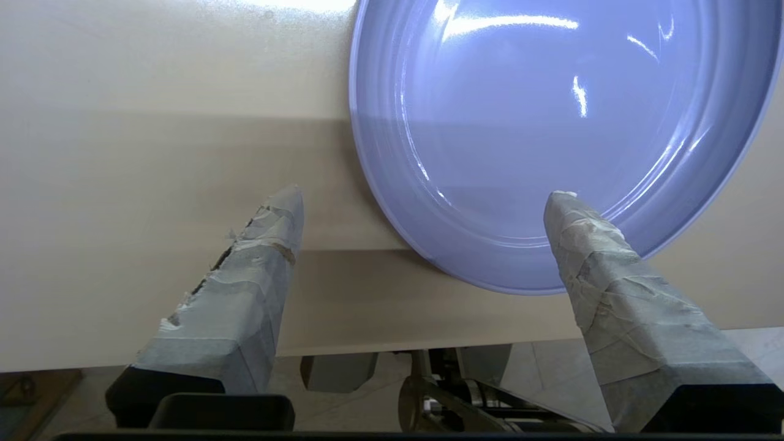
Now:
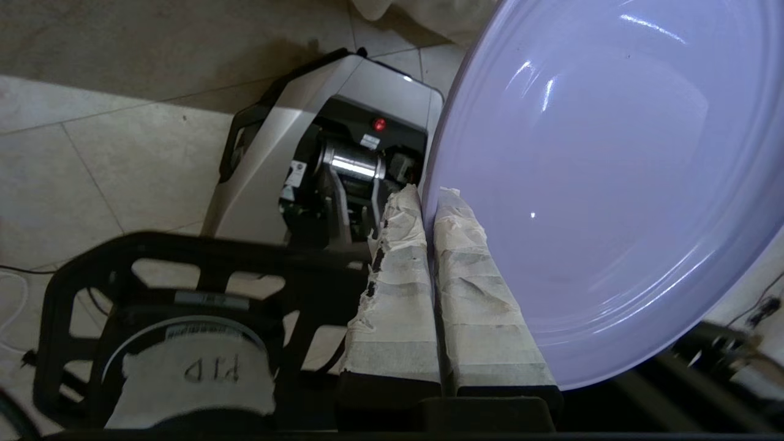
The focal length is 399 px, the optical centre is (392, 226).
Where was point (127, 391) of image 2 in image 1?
out of view
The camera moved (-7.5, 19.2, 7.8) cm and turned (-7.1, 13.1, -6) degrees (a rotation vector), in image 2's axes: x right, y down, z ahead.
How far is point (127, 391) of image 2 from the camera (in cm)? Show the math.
Same point in image 1: out of view, so can't triangulate
Depth ≈ 20.5 cm
